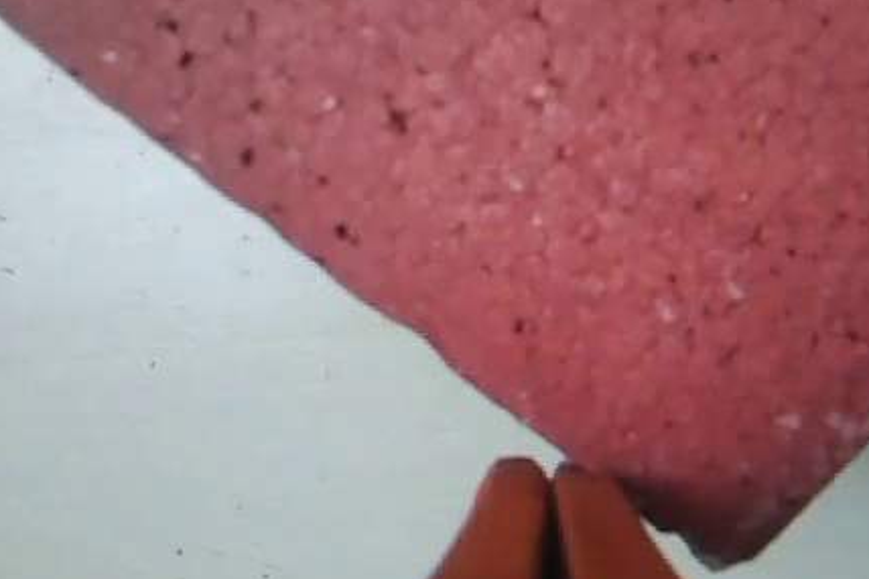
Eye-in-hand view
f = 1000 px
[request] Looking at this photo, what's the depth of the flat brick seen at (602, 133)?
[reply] Close to 11 cm.
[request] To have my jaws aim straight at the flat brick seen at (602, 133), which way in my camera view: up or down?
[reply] Camera frame says up.
